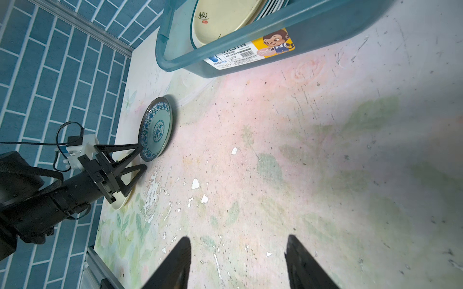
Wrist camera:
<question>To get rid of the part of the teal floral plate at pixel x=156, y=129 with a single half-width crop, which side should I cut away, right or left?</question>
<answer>left</answer>
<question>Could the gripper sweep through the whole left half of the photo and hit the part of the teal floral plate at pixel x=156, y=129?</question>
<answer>yes</answer>
